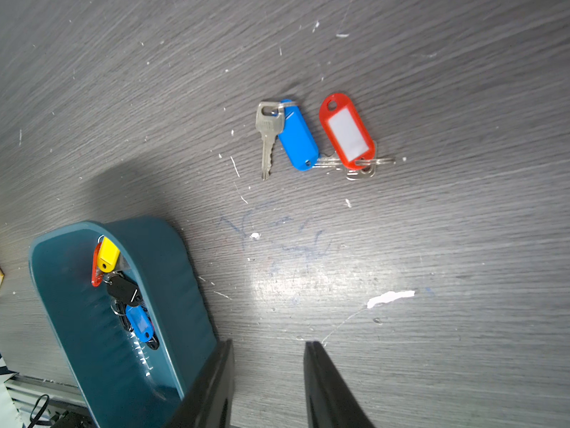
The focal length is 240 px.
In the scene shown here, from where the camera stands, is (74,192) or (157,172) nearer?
(157,172)

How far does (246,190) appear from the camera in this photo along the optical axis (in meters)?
0.201

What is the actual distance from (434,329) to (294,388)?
5.59 inches

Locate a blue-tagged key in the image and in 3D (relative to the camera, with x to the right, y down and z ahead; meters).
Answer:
[297,135], at (0.008, -0.051, 0.169)

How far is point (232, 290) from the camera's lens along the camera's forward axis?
0.234m

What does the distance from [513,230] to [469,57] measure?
3.70 inches

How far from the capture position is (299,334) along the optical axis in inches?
8.56

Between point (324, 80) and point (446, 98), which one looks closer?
point (446, 98)

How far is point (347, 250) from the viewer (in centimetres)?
18.2

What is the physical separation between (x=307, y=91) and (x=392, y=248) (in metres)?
0.117

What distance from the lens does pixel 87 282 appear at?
26.0 cm

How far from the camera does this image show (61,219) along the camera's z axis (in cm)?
32.0

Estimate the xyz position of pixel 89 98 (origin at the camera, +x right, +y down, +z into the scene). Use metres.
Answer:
(-0.206, -0.113, 0.244)

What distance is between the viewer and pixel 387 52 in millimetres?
145

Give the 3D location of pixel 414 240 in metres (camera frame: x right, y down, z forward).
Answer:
(0.087, 0.016, 0.164)

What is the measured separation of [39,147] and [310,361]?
41.2 cm

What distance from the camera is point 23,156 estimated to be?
12.50 inches

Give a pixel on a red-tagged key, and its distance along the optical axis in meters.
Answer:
[346, 129], 0.158 meters

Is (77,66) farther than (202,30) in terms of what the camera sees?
Yes
